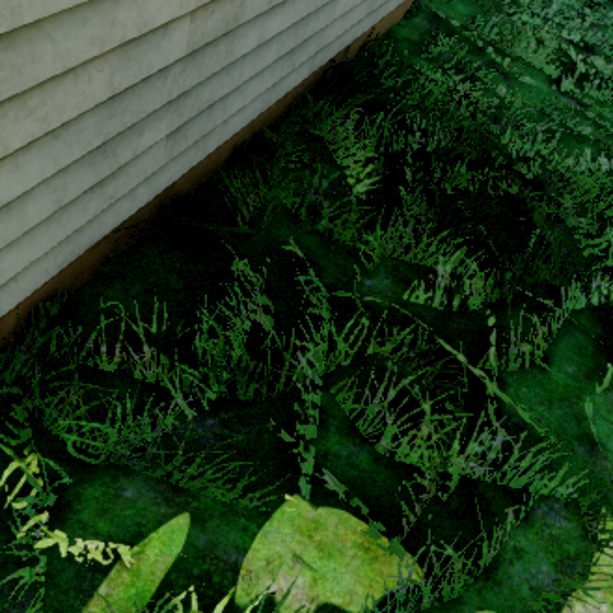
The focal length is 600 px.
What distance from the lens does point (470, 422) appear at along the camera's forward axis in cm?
398

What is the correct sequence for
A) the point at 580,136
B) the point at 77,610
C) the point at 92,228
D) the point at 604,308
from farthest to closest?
the point at 580,136, the point at 604,308, the point at 92,228, the point at 77,610

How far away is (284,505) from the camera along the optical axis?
129 inches

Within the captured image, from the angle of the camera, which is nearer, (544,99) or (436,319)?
(436,319)

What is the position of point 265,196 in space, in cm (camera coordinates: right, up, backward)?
(-30, 84, -451)

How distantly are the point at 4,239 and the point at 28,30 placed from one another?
3.06ft

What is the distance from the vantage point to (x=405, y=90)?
6096mm

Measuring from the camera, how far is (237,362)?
12.0 ft

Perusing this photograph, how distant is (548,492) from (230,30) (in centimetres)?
343

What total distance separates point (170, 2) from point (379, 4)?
145 inches

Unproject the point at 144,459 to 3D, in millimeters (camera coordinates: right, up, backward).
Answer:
(-798, -754, -3091)

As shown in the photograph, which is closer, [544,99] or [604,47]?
[544,99]

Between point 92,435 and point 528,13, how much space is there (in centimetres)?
863

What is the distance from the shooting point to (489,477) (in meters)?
3.78

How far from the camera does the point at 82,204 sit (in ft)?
9.72

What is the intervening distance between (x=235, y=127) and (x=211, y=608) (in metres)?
2.95

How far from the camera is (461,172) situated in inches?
212

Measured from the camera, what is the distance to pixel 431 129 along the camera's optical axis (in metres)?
5.51

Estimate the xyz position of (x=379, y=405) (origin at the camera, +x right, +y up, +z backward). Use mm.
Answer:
(450, -587, -3612)

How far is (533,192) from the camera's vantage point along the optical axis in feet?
17.8

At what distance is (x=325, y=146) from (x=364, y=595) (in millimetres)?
3498

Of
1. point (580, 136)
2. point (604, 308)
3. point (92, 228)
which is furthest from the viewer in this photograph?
point (580, 136)

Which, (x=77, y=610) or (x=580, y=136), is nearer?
(x=77, y=610)
